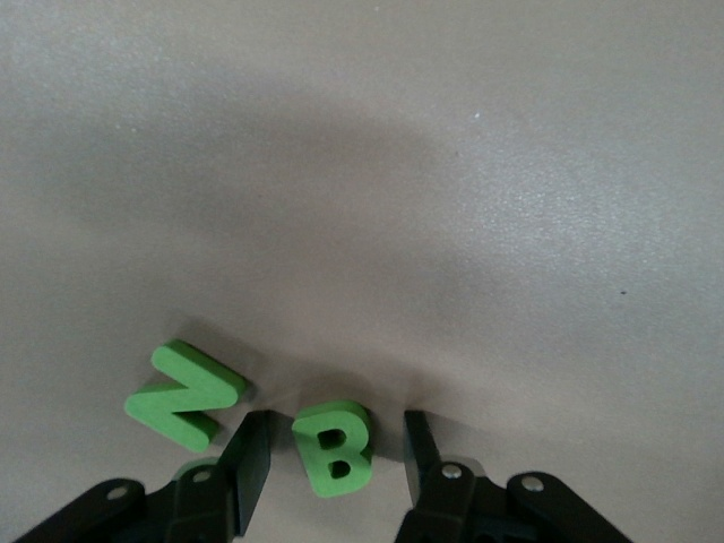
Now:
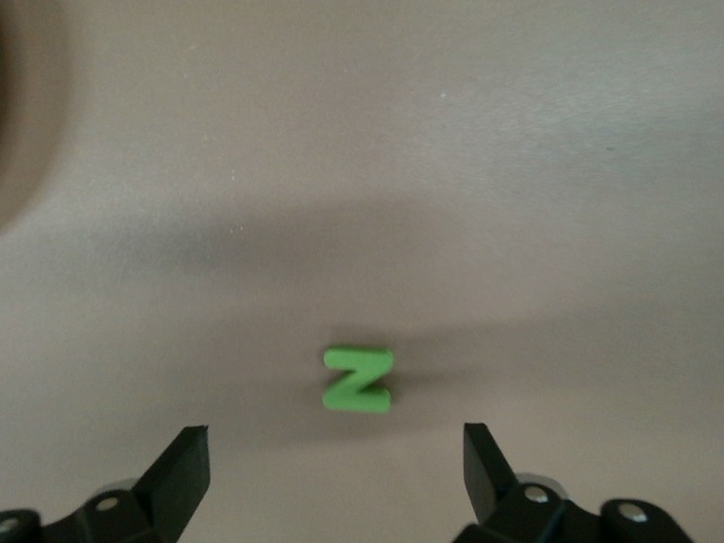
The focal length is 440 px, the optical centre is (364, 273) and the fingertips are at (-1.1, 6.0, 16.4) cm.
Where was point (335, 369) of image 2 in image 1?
[163, 373]
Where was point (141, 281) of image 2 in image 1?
out of view
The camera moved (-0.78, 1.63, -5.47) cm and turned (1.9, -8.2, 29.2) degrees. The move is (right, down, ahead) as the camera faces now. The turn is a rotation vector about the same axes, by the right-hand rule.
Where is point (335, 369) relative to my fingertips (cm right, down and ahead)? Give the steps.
Match in image 1: (163, 373)
Lens distortion: small
Without the rotation = (163, 373) rotated by (-1.9, 8.2, -29.2) degrees = (305, 451)
Shift in y = 451 - 369 = 82 px
Pixels from centre = 451 - 273 = 178 px
Depth = (focal length · move down - pixels from centre · move ahead) / shift = (440 · 1.63 - 178 · (-5.47)) / 82 = (717.2 - (-973.66)) / 82 = 1690.86 / 82 = 20.6 cm
Right of the camera = (x - centre x) · depth / focal length = (335 - 364) · 20.6 / 440 = -1.4 cm
Down from the camera = (y - centre y) · depth / focal length = (369 - 273) · 20.6 / 440 = 4.5 cm
From the fingertips = (right, down, depth) - fingertips = (-1.4, 4.5, 20.6) - (-1.1, 6.0, 16.4) = (-0.3, -1.5, 4.2) cm
Would the fingertips close on that exact spot? no
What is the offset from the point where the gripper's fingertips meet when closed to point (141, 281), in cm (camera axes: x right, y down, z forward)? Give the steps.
Match in image 1: out of view, so can't triangulate
Estimated depth ≈ 20.8 cm
Right of the camera = (x - centre x) · depth / focal length = (141 - 364) · 20.8 / 440 = -10.5 cm
Down from the camera = (y - centre y) · depth / focal length = (281 - 273) · 20.8 / 440 = 0.4 cm
From the fingertips = (right, down, depth) - fingertips = (-10.5, 0.4, 20.8) - (-1.1, 6.0, 16.4) = (-9.4, -5.6, 4.4) cm
Would the fingertips close on that exact spot? no
